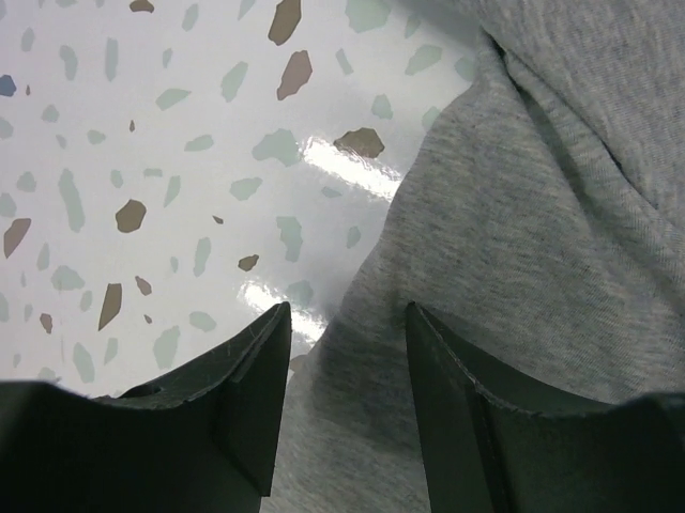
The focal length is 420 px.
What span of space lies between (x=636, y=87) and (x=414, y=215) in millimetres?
68

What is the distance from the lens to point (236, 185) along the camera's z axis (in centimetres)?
17.8

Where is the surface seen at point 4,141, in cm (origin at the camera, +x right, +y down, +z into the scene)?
(-18.5, -6.5, 22.2)

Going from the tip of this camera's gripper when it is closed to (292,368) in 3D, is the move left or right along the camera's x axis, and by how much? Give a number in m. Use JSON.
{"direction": "left", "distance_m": 0.022}

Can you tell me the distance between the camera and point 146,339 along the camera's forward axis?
197mm

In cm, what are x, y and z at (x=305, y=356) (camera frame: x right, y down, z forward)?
(-1.8, 3.7, 16.9)

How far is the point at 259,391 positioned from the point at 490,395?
5.3 cm

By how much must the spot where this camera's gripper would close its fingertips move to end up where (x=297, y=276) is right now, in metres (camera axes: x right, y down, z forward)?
(-0.020, -0.013, 0.021)

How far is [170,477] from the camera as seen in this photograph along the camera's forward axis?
0.058 meters

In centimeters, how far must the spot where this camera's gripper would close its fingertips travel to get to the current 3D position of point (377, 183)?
5.0

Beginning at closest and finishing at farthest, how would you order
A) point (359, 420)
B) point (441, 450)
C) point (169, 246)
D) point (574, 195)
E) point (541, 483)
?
point (541, 483) → point (441, 450) → point (574, 195) → point (359, 420) → point (169, 246)

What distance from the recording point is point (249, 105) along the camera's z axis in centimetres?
17.4

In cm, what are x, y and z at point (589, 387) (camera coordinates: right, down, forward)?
(7.1, 3.7, 12.5)

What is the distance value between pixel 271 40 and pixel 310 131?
0.140ft

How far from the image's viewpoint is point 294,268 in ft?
0.560

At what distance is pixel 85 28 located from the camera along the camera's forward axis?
20.1cm

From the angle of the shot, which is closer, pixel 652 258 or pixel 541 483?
pixel 541 483

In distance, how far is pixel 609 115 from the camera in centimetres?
10.7

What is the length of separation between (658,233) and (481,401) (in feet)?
0.261

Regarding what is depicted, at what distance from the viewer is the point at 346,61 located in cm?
16.0

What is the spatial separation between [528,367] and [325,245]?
0.084 m

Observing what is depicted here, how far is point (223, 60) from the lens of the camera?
177mm

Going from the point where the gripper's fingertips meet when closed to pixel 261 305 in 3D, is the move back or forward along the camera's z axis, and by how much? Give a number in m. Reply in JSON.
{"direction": "forward", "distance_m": 0.027}

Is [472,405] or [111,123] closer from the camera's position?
[472,405]

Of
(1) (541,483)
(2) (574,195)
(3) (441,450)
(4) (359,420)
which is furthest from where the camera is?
(4) (359,420)

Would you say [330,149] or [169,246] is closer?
[330,149]

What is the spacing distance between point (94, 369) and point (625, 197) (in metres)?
0.235
